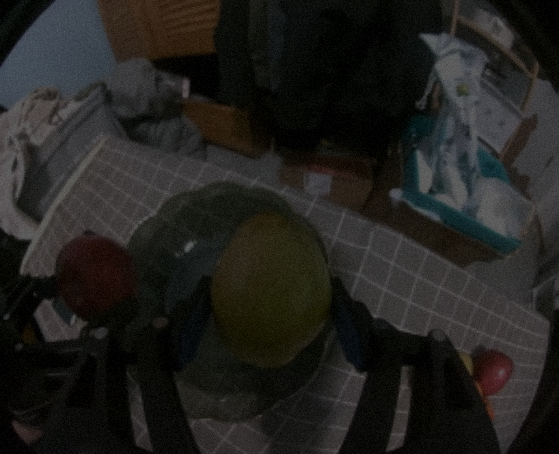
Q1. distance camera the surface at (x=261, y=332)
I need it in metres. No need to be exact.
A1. Approximately 0.08 m.

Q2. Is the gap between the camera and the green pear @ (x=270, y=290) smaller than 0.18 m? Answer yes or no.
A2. Yes.

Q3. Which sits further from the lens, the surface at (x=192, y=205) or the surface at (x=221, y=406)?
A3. The surface at (x=192, y=205).

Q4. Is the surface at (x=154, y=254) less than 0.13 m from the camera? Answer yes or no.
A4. No.

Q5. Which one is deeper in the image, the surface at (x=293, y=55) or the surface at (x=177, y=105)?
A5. The surface at (x=177, y=105).

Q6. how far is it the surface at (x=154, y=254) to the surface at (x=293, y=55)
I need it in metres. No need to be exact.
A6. Approximately 0.38 m.

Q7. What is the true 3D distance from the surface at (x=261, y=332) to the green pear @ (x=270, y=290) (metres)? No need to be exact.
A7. Approximately 0.02 m.

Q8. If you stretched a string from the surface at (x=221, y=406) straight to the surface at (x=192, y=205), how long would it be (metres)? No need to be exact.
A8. Approximately 0.24 m.

